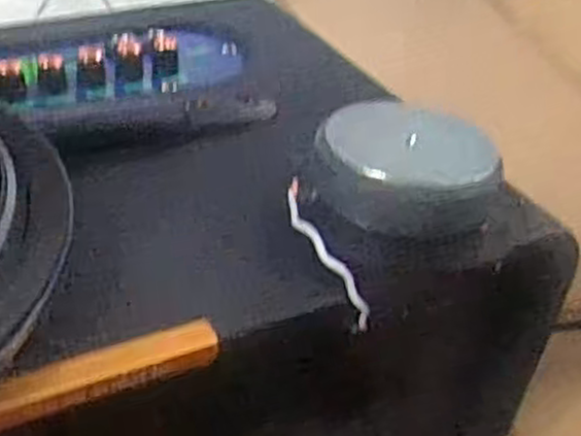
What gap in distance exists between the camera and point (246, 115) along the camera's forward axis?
1.191ft

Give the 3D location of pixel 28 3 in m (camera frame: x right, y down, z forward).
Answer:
(-0.549, -0.450, 1.618)

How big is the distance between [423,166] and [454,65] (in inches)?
21.74

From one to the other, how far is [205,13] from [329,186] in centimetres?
20.5

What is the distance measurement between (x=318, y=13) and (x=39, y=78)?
1.769ft

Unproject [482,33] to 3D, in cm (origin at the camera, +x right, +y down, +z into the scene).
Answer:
(18.9, -18.2, 79.4)

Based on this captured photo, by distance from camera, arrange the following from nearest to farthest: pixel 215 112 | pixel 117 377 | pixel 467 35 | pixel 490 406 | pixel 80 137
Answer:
pixel 117 377 → pixel 80 137 → pixel 215 112 → pixel 490 406 → pixel 467 35

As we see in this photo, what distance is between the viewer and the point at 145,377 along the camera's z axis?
245 millimetres

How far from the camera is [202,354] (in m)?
0.253

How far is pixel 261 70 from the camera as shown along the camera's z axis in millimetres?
411

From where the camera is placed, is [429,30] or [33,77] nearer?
[33,77]

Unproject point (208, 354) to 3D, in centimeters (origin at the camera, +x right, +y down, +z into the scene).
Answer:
(-2.7, 4.4, 25.3)

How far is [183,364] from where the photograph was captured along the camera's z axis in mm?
251

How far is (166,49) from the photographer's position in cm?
40.3

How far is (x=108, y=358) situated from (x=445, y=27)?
2.128ft

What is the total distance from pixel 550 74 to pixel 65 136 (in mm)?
538

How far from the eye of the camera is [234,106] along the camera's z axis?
0.364m

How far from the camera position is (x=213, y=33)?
442 mm

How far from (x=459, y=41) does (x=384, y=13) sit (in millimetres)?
85

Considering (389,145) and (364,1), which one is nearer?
(389,145)

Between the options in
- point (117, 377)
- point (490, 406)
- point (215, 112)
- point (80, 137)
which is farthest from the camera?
point (490, 406)

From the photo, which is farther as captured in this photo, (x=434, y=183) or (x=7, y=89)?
(x=7, y=89)

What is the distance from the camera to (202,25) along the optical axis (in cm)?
44.8
